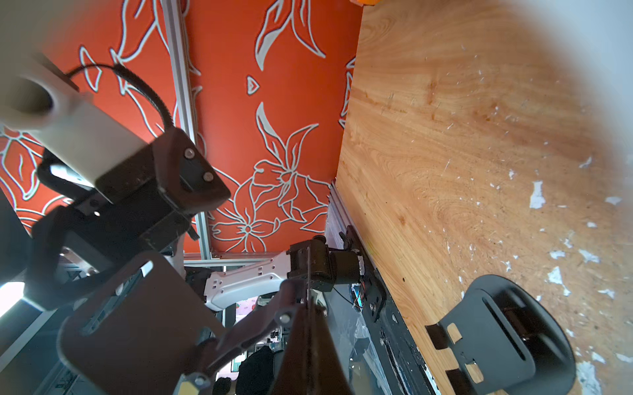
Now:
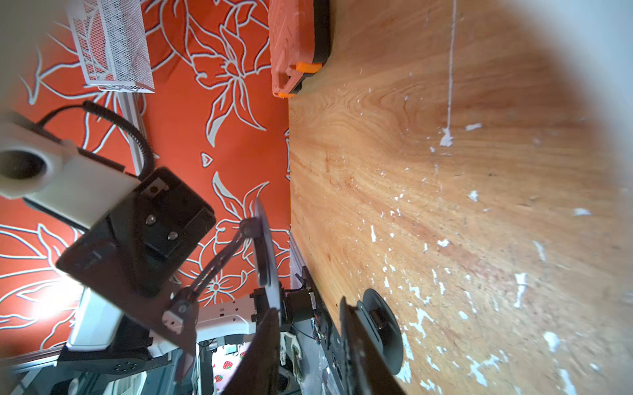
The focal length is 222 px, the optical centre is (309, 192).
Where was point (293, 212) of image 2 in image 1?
[343, 162]
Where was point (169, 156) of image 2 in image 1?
[211, 75]
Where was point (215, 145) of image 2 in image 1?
[264, 69]
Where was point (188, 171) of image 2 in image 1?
[231, 97]
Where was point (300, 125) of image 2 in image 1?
[381, 45]
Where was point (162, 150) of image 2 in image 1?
[203, 67]
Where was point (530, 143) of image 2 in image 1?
out of view
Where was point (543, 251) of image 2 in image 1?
out of view
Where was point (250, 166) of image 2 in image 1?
[300, 101]
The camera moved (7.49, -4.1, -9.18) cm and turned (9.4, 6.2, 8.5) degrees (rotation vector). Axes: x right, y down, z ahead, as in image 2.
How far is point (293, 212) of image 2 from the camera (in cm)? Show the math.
Same point in image 1: (343, 162)
Lens distortion: small
Corrected for the turn = (343, 162) rotated by (-9.4, -6.2, -8.5) degrees = (317, 196)
Parallax in x = 317 - 293 = 24 px
Pixels from centre = 317 - 309 = 8 px
Depth = (focal length * move right - pixels from centre * move ahead) / parallax = (222 * 7.49 - 8 * (-9.18)) / 24 = (1662.78 - (-73.44)) / 24 = 1736.22 / 24 = 72.3 cm
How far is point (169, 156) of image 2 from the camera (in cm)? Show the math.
Same point in image 1: (211, 75)
Lens distortion: small, but non-square pixels can throw off triangulation
Depth by eye ≈ 65.3 cm
